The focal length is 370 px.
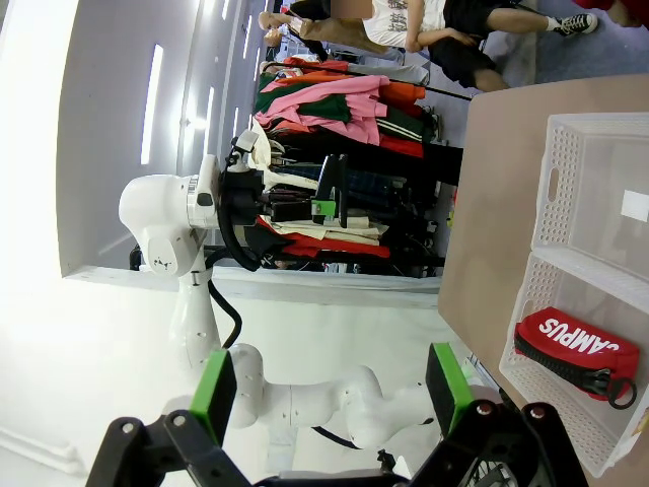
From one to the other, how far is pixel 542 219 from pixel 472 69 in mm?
1298

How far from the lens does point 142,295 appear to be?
1.695 metres

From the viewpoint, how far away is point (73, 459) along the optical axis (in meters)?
1.760

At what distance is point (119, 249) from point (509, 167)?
2550 mm

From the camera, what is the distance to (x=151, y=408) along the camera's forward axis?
69.69 inches

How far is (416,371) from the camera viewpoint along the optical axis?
211.1 cm

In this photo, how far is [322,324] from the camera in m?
1.907

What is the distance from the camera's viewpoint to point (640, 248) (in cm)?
35.6

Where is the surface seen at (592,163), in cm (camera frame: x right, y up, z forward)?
(40.8, 13.0, 44.9)

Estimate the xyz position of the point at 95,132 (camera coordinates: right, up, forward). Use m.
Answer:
(-1.442, 0.730, 1.913)

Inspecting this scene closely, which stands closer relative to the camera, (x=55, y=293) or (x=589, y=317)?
(x=589, y=317)

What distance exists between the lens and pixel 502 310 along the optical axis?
689 mm

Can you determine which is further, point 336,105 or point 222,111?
point 222,111

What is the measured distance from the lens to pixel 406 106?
1.691 metres

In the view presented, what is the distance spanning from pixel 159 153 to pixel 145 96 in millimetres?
592

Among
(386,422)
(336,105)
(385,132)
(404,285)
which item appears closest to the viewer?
(386,422)

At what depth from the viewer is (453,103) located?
2550mm

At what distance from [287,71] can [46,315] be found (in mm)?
2063

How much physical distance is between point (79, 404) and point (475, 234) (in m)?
2.238

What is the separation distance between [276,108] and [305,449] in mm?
1776

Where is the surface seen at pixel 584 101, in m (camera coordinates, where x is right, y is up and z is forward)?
(0.417, 0.237, 0.456)

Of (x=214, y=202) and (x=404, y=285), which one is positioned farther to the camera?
(x=404, y=285)

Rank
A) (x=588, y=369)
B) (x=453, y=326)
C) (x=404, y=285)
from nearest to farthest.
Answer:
1. (x=588, y=369)
2. (x=453, y=326)
3. (x=404, y=285)
